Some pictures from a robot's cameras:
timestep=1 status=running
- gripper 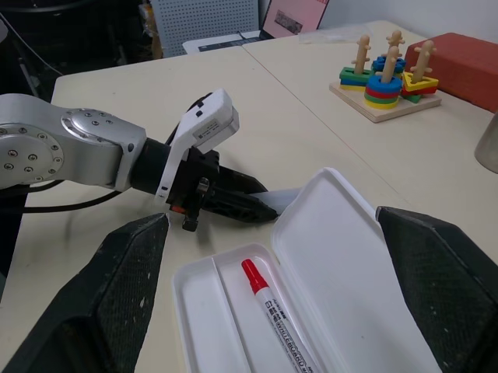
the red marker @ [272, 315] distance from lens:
0.229 m
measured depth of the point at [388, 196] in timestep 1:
0.333 m
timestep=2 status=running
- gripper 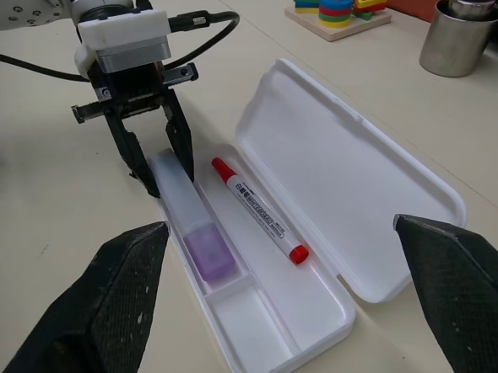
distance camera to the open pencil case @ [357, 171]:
0.226 m
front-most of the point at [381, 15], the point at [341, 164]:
the point at [341, 164]
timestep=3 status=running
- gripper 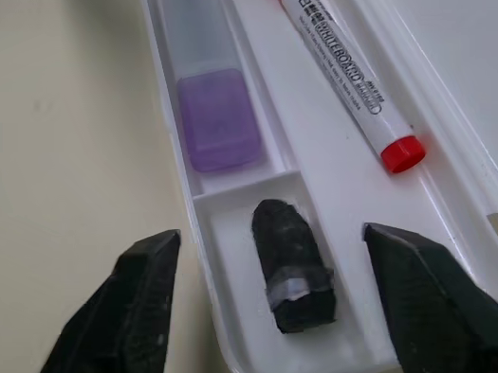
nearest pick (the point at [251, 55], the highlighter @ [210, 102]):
the highlighter @ [210, 102]
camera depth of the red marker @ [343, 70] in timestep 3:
0.146 m
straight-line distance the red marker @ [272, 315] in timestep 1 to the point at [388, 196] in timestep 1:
0.191 m
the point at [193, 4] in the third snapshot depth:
0.170 m
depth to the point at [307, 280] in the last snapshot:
0.104 m
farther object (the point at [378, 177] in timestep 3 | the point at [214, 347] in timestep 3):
the point at [378, 177] in timestep 3
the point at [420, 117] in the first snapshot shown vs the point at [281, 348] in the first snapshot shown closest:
the point at [281, 348] in the first snapshot shown
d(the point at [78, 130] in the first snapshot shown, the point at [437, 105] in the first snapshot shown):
0.495 m
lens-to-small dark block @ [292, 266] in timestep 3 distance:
0.107 m
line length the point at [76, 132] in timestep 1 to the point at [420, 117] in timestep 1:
0.449 m
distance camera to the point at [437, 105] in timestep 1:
0.472 m
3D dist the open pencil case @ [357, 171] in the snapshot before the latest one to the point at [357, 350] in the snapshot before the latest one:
0.116 m
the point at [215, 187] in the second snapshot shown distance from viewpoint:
0.299 m
